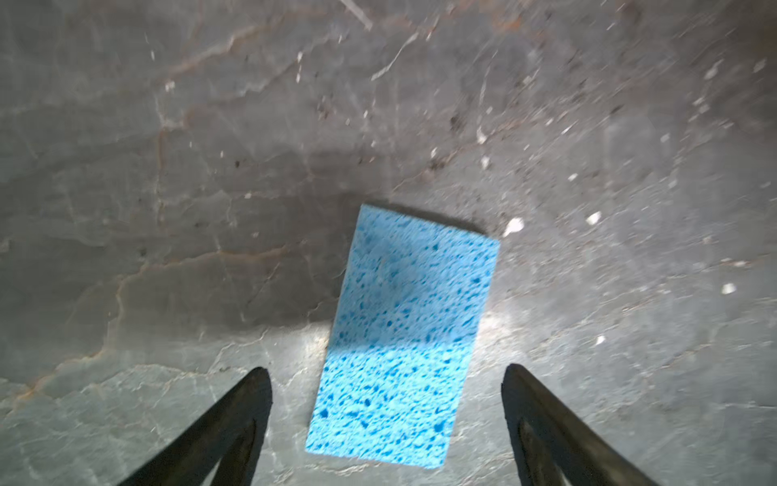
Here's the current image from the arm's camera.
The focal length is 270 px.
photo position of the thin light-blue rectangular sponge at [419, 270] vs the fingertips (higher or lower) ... higher
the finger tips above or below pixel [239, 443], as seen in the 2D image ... above
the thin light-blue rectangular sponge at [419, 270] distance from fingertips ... 5.6 cm
